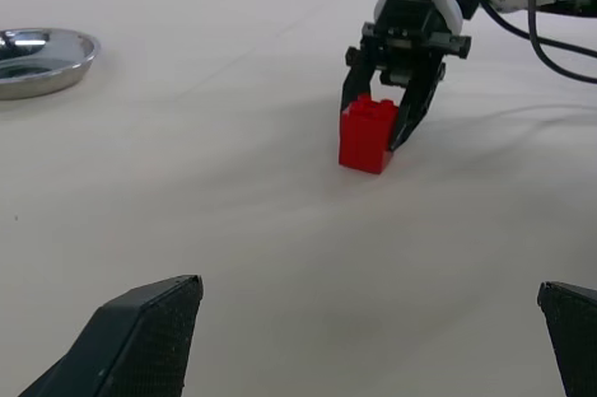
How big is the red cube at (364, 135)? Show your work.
Physical size ≈ 4.8 cm
Edges: (358, 170), (372, 98)
Size in the image = √((372 - 358)² + (170 - 98)²) = 73 px
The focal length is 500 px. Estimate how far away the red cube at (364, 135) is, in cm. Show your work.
Distance from the camera = focal length × physical size / size in the image = 500 × 4.8 / 73 = 32.9 cm
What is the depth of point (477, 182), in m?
0.340
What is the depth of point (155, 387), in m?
0.076
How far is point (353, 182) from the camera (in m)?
0.339
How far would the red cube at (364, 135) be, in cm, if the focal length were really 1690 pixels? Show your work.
Distance from the camera = focal length × physical size / size in the image = 1690 × 4.8 / 73 = 111.1 cm
